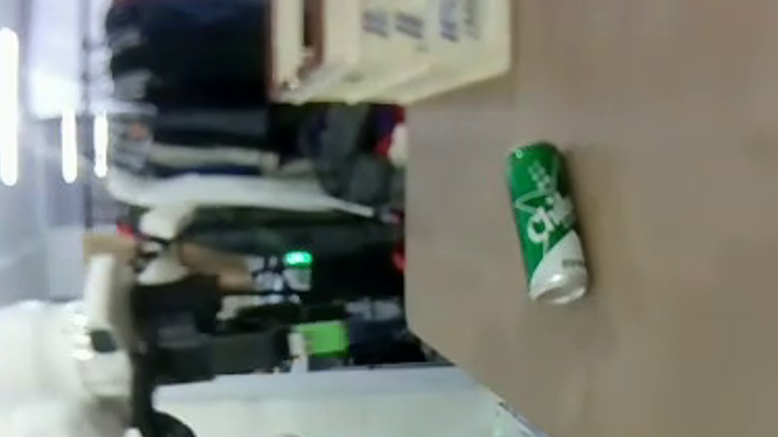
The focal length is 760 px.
The can has a width of 5cm.
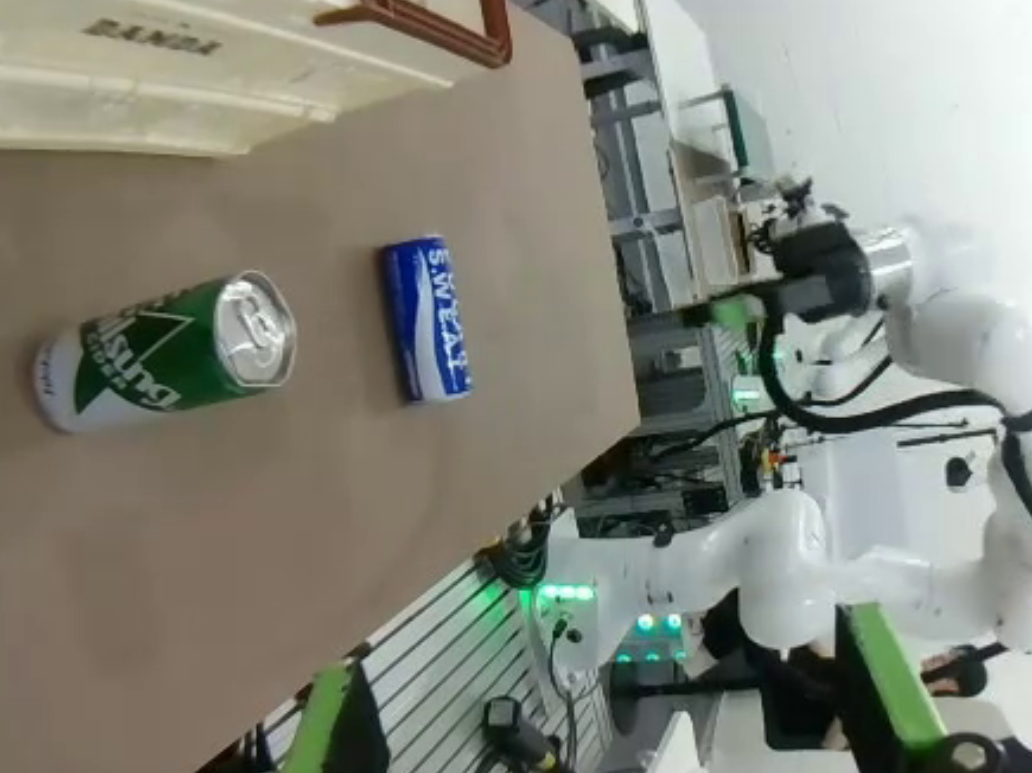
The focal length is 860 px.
The blue can seen at (430, 318) has a width of 5cm.
